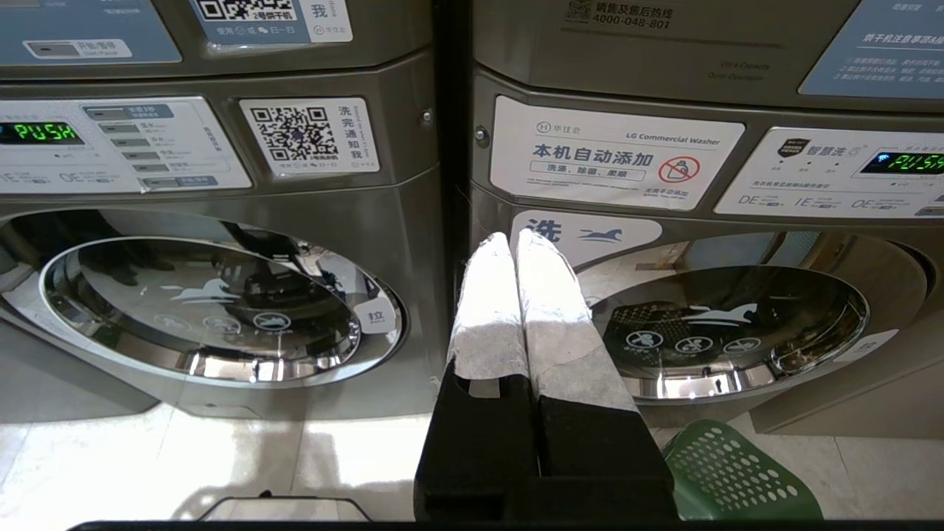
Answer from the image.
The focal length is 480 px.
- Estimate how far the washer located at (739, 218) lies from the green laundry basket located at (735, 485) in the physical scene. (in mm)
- I get 773 millimeters.
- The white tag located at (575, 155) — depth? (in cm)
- About 39.8 centimeters from the camera.
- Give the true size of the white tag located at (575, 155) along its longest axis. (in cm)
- Roughly 19.0 centimeters at its longest.
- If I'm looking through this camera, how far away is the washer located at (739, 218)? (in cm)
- Estimated at 45.1 centimeters.
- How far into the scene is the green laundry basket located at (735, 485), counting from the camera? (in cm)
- It's 97.3 centimeters away.
